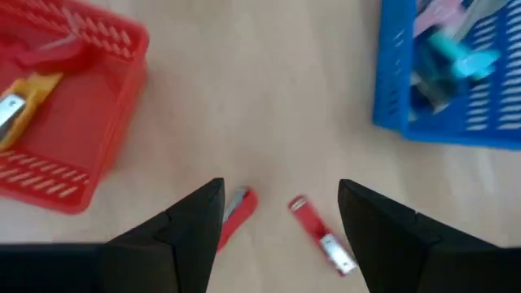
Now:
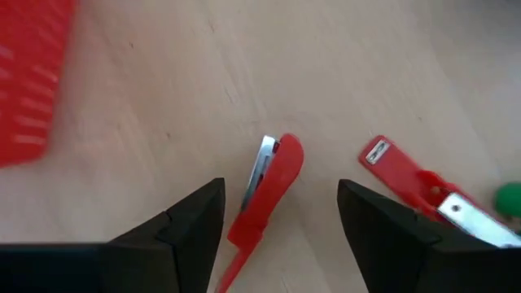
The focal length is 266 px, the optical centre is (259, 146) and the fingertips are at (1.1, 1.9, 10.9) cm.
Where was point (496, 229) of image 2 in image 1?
[342, 255]
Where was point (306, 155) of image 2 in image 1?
[260, 202]
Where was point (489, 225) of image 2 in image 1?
[341, 252]
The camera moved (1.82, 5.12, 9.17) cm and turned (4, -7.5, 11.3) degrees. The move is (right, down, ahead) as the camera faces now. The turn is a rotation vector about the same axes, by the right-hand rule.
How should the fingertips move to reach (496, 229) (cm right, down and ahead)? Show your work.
In image 1: (342, 255)
Lens distortion: small
Without the rotation = (342, 255) rotated by (-4, 7.5, -11.3) degrees = (409, 260)
Parallax in x = 409 − 496 = -87 px
Pixels from centre = 409 − 259 = 150 px
Depth = (focal length × move right − pixels from centre × move ahead) ÷ parallax = (266 × 1.82 − 150 × 9.17) ÷ (-87) = (484.12 − 1375.5) ÷ (-87) = -891.38 ÷ (-87) = 10.2 cm
Right of the camera = (x − centre x) × depth ÷ focal length = (496 − 259) × 10.2 ÷ 266 = 9.1 cm
Down from the camera = (y − centre y) × depth ÷ focal length = (229 − 146) × 10.2 ÷ 266 = 3.2 cm
Offset = (right, down, depth) − fingertips = (9.1, 3.2, 10.2) − (1.1, 1.9, 10.9) = (8.0, 1.3, -0.7) cm
Would closing now pinch that exact spot? no
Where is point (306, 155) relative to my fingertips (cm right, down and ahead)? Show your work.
In image 1: (260, 202)
Lens distortion: small
Without the rotation = (260, 202) rotated by (-4, 7.5, -11.3) degrees = (308, 218)
Parallax in y = 218 − 155 = 63 px
Pixels from centre = 218 − 146 = 72 px
Depth = (focal length × move down − pixels from centre × move ahead) ÷ parallax = (266 × 5.12 − 72 × 9.17) ÷ 63 = (1361.92 − 660.24) ÷ 63 = 701.68 ÷ 63 = 11.1 cm
Right of the camera = (x − centre x) × depth ÷ focal length = (306 − 259) × 11.1 ÷ 266 = 2.0 cm
Down from the camera = (y − centre y) × depth ÷ focal length = (155 − 146) × 11.1 ÷ 266 = 0.4 cm
Offset = (right, down, depth) − fingertips = (2.0, 0.4, 11.1) − (1.1, 1.9, 10.9) = (0.9, -1.5, 0.2) cm
Would closing now pinch that exact spot? maybe
